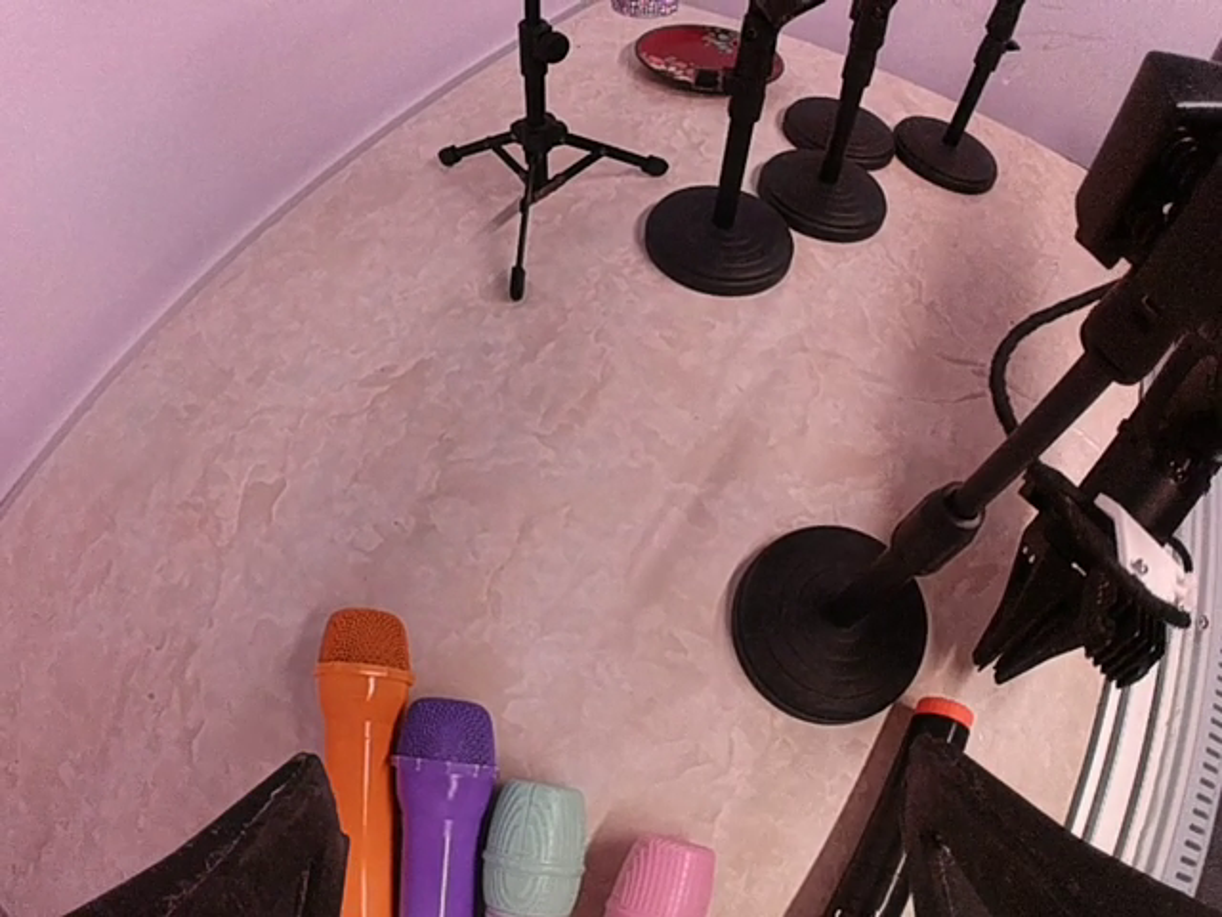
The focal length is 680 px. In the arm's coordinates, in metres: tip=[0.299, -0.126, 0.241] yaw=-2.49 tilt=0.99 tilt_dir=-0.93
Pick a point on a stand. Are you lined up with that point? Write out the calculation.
Stand: pixel (831, 621)
Going straight down, the gripper lands at: (613, 814)
Offset right in the image ~ 0.115 m
Offset up in the image ~ 0.092 m
Image right, in the arm's axes = (cos(yaw), sin(yaw)) = (cos(-2.49), sin(-2.49)) = (-0.795, -0.606)
Image up, in the arm's axes = (-sin(yaw), cos(yaw)) = (0.606, -0.795)
Move = offset right * image right + offset up * image up = 0.115 * (-0.795, -0.606) + 0.092 * (0.606, -0.795) = (-0.036, -0.143) m
Target = tip + move = (0.299, -0.126) + (-0.036, -0.143) = (0.263, -0.269) m
Length of the move = sqrt((-0.036)**2 + (-0.143)**2) = 0.147 m
Lined up (within 0.02 m)? 0.147 >= 0.02, so no
